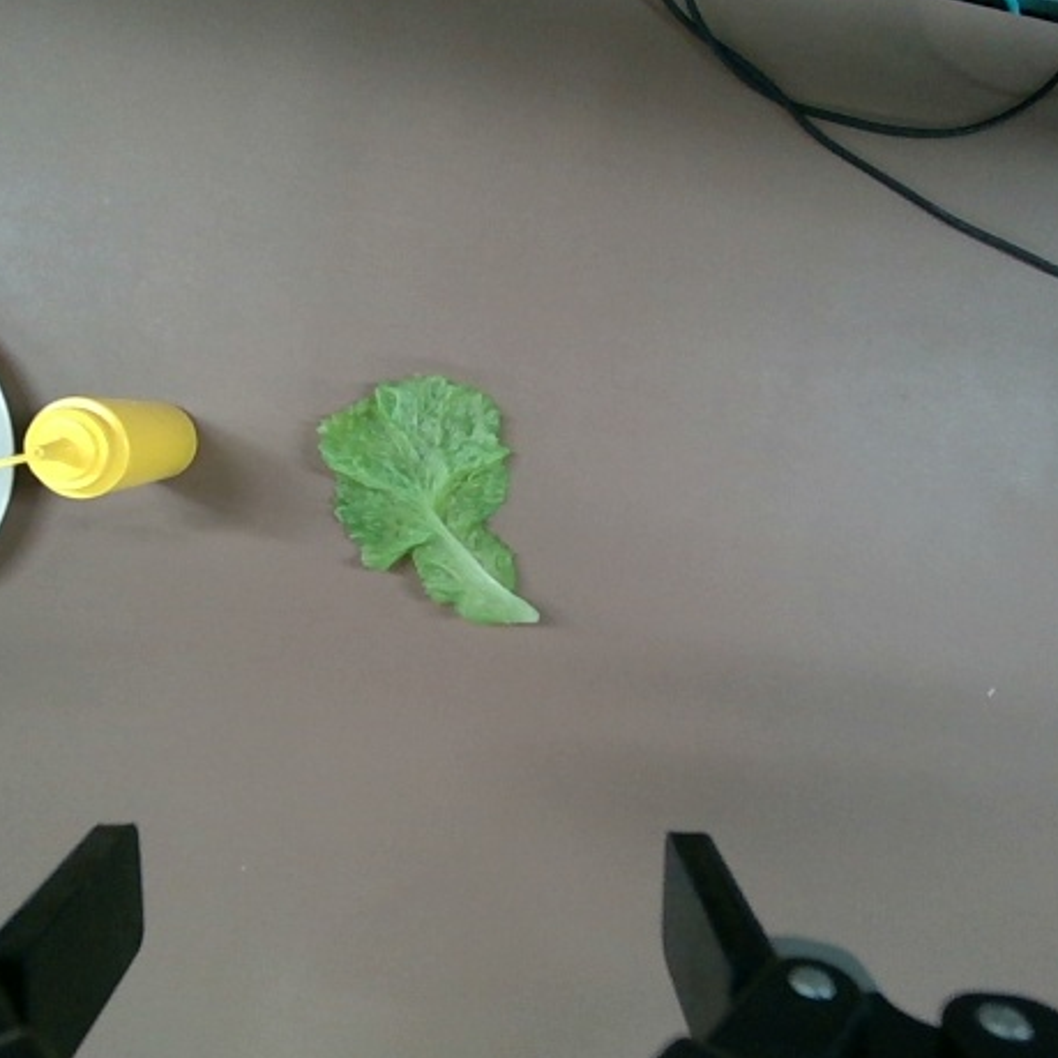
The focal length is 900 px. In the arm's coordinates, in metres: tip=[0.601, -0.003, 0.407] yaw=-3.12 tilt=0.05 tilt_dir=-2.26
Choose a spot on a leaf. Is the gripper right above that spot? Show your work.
Leaf: pixel (413, 452)
Going straight down, the gripper lands at: (426, 574)
Offset right in the image ≈ -0.006 m
Offset up in the image ≈ 0.074 m
Image right, in the arm's axes = (cos(yaw), sin(yaw)) = (cos(-3.12), sin(-3.12)) = (-1.000, -0.022)
Image up, in the arm's axes = (-sin(yaw), cos(yaw)) = (0.022, -1.000)
Move = offset right × image right + offset up × image up = -0.006 × (-1.000, -0.022) + 0.074 × (0.022, -1.000) = (0.008, -0.074) m
New position = tip + move = (0.601, -0.003) + (0.008, -0.074) = (0.609, -0.077) m
Distance to move = √(0.008² + (-0.074)²) = 0.074 m
Lined up (within 0.02 m)? 0.074 ≥ 0.02, so no
